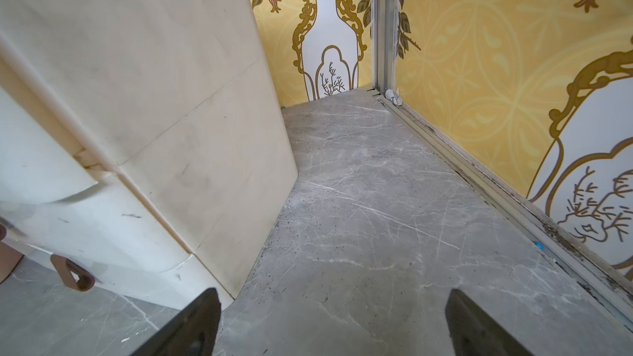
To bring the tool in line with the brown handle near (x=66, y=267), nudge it left.
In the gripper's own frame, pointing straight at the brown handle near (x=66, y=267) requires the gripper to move down.
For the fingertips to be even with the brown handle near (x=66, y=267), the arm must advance 74 millimeters.
